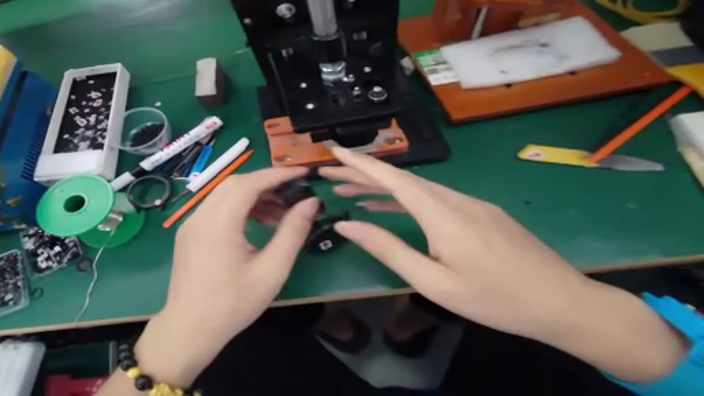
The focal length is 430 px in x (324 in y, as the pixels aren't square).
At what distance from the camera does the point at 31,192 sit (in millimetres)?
363

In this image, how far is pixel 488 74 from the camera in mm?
410

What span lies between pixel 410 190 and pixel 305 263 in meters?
0.162

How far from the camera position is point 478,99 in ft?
1.336

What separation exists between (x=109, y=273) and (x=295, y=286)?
0.569ft

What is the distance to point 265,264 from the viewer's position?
26.5cm

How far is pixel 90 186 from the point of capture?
335 mm

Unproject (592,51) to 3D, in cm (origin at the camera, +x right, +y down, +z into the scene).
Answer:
(19.6, -16.9, 40.9)

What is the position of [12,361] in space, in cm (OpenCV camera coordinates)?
(-36.9, 24.4, 43.9)

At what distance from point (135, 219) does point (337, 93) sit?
0.248 metres

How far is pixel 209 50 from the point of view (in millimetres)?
504

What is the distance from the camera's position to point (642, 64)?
41.7 cm

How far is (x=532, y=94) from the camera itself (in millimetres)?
409

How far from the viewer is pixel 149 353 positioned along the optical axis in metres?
0.269

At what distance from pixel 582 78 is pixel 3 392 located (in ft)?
2.271

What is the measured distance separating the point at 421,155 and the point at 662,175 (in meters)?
0.167

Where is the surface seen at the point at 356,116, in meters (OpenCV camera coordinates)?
(0.003, -0.076, 0.306)
